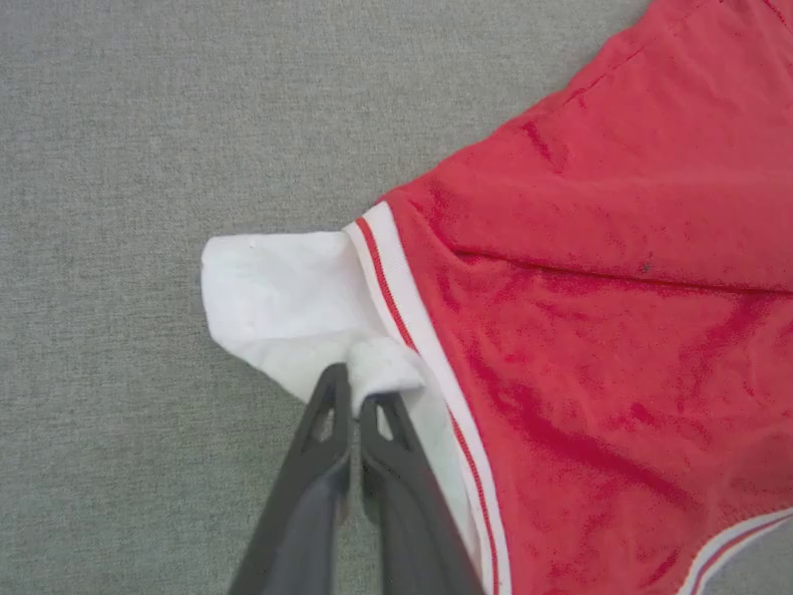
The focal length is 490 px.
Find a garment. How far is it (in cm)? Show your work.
Pixel: (649, 302)
Edges: (528, 110), (758, 537)
Size in pixels = sqrt((758 - 528)**2 + (537 - 110)**2) = 485 px
Actual size ~ 19.9 cm
Depth = focal length * actual size / size in pixels = 490 * 19.9 / 485 = 20.1 cm
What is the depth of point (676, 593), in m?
0.17
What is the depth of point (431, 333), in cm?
17.9
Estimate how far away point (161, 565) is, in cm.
16.3
